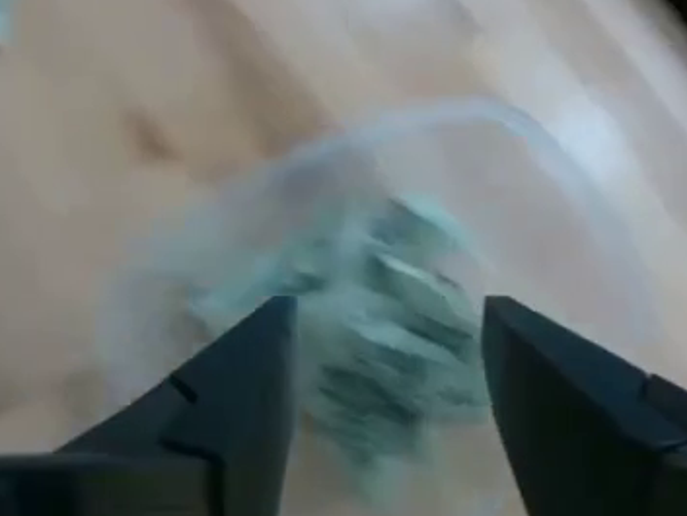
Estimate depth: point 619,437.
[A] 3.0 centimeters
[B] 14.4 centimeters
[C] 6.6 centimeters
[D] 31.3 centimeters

[C] 6.6 centimeters

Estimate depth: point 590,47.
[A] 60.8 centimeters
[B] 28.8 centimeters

[B] 28.8 centimeters

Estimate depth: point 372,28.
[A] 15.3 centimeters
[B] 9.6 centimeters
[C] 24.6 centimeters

[C] 24.6 centimeters

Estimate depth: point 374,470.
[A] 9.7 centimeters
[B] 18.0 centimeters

[B] 18.0 centimeters

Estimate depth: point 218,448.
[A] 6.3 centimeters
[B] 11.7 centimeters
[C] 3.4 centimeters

[A] 6.3 centimeters

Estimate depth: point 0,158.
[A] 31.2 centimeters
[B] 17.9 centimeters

[B] 17.9 centimeters

